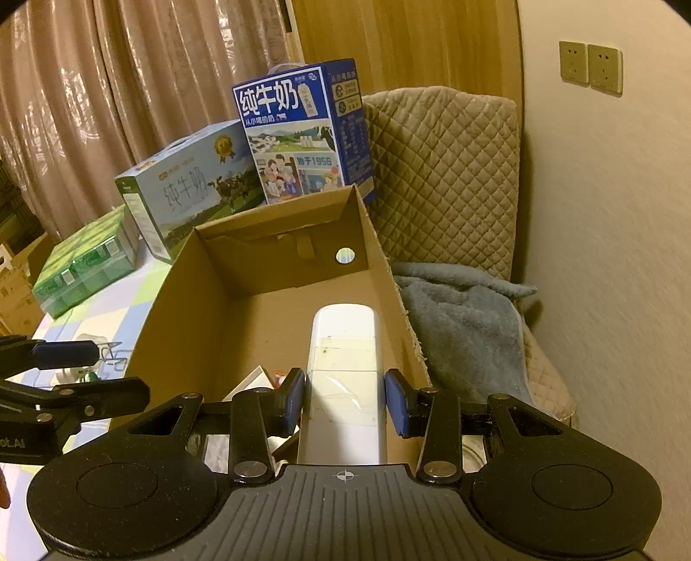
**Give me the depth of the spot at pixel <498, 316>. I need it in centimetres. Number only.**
62.1

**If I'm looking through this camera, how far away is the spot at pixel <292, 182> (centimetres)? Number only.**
58.7

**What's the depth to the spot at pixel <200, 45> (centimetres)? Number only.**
98.0

